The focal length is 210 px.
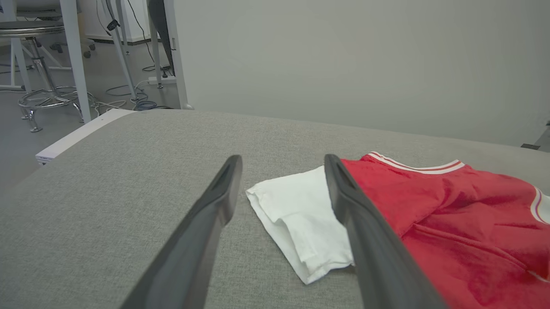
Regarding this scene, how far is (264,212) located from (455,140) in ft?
1.534

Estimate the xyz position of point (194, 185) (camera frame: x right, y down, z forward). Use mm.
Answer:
(-100, 49, 262)

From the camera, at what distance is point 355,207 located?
77 mm

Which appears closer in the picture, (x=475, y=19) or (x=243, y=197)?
(x=243, y=197)

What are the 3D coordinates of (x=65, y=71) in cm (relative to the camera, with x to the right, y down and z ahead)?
(-171.3, -62.7, 164.9)

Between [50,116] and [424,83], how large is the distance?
1704 millimetres

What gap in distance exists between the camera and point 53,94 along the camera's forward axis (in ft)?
3.379

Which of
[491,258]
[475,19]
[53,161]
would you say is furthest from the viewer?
[475,19]

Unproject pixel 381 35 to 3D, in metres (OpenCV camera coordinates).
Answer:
(0.284, -0.294, 0.542)

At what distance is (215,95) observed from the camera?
71.2cm

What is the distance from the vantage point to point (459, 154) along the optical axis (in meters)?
0.388

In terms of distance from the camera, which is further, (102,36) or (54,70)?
(102,36)

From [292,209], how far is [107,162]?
0.885ft

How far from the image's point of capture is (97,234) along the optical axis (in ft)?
0.665

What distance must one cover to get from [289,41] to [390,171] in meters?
0.455

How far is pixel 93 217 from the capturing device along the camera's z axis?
0.217 m

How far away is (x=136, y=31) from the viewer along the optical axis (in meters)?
2.734

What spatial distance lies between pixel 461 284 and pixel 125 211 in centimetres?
33.6

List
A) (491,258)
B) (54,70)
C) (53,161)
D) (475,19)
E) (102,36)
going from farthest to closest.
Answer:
(102,36) > (54,70) > (475,19) > (53,161) > (491,258)

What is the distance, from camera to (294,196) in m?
0.250

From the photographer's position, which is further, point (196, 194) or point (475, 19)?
point (475, 19)

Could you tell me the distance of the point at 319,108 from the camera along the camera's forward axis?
0.681 metres

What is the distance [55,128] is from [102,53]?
1.722 m
